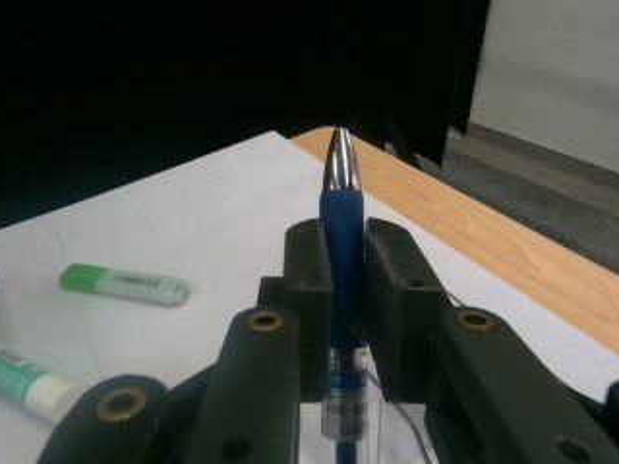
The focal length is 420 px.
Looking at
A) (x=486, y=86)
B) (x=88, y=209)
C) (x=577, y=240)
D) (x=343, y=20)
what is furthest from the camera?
(x=486, y=86)

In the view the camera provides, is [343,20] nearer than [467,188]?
Yes

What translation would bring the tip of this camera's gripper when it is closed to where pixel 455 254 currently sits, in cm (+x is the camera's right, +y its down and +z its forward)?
(12.1, 1.3, 26.0)

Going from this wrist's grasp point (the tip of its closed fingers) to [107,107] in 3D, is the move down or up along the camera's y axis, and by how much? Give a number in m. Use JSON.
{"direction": "up", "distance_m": 0.272}

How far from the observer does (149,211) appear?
461 millimetres

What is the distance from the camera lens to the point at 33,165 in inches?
33.27

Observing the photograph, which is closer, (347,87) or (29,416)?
(29,416)

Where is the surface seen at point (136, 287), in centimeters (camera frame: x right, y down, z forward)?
(-14.5, 4.6, 35.1)

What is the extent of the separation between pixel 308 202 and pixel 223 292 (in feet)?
0.475

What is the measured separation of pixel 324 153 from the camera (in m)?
0.571

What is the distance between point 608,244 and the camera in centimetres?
129.0

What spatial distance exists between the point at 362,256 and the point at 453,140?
193.5 centimetres

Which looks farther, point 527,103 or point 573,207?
point 527,103

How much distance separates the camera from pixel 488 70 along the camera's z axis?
65.66 inches

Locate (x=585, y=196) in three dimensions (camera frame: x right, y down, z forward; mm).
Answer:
(967, -126, 1472)

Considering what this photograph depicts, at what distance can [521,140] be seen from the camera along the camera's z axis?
1677 mm

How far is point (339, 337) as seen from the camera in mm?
97

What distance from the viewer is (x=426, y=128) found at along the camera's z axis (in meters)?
1.434

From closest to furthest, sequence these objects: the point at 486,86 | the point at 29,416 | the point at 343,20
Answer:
the point at 29,416 → the point at 343,20 → the point at 486,86

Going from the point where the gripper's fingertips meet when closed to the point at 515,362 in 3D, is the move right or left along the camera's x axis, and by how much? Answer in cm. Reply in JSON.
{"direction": "right", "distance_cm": 2.1}

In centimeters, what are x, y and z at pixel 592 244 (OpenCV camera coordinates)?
(87.5, 3.9, 129.6)

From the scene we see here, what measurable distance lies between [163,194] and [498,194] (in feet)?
4.467

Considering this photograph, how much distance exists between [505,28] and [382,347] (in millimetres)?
1791

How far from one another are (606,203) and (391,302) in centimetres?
168.2

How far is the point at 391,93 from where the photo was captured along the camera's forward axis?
4.812 ft

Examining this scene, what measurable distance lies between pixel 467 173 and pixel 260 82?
94.2 cm

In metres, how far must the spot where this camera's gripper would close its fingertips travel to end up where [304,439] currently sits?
0.188
